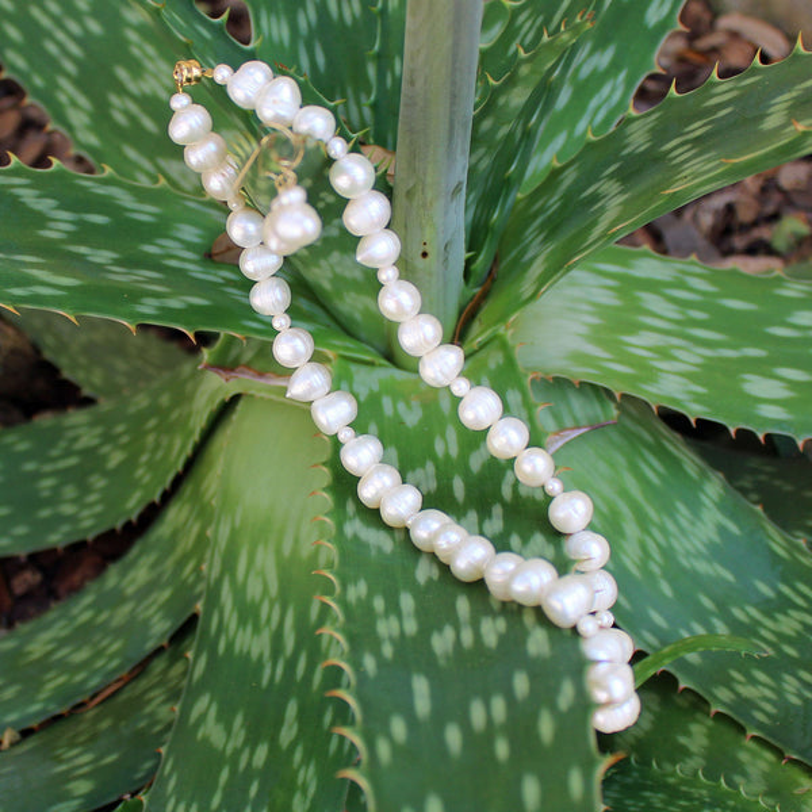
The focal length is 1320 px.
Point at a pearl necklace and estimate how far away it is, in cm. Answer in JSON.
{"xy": [435, 368], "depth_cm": 26.8}
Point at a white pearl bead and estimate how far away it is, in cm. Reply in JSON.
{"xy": [567, 600], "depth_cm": 23.9}
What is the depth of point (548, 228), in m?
0.282
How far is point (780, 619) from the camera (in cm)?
29.3
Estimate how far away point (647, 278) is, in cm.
31.4
